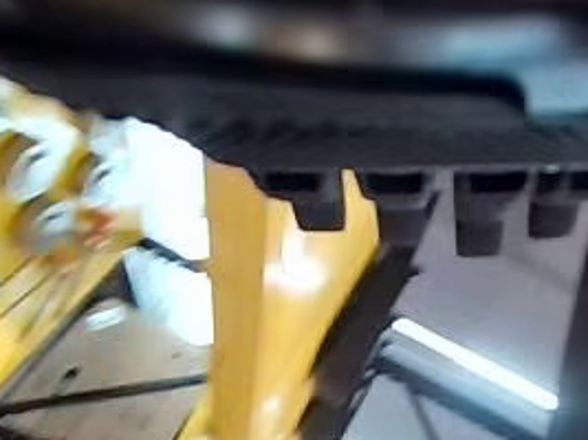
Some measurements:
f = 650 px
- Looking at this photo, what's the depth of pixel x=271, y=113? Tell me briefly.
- Estimated at 6.8 centimetres.
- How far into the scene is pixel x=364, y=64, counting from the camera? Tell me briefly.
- 5.9 centimetres.
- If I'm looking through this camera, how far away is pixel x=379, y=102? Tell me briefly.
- 6.3 centimetres from the camera.
